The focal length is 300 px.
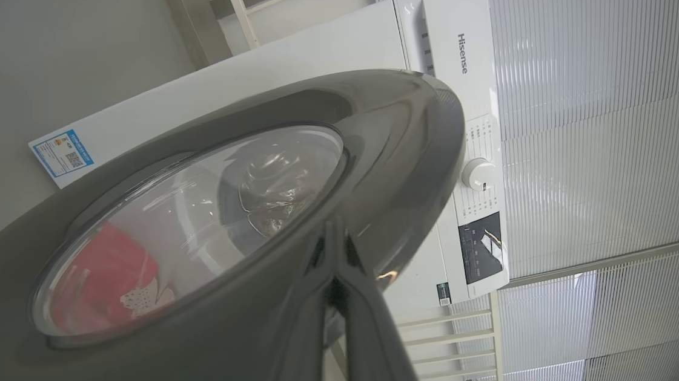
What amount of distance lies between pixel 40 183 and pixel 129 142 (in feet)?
0.715

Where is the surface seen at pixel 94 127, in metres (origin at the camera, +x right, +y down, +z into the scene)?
(-0.419, -0.108, 0.489)

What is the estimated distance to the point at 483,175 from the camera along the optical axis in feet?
1.711

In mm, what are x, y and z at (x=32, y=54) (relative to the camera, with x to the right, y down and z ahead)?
(-585, -261, 529)

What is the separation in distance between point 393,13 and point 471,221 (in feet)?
1.277

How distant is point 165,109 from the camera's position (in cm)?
47.4

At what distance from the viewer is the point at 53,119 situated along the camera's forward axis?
0.529 m

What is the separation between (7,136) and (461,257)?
0.884m

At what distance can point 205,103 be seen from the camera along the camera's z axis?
0.469m

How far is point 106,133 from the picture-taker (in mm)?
493

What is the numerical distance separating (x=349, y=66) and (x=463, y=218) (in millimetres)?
349

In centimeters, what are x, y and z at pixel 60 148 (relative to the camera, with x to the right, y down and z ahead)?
(-49.8, -7.6, 50.4)

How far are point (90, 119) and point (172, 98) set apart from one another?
0.158 meters

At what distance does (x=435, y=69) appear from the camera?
1.523ft

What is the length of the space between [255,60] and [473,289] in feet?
2.017

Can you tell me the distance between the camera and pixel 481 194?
0.545 m

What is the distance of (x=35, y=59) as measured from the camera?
52.9 cm

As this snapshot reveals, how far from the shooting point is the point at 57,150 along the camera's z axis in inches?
19.89
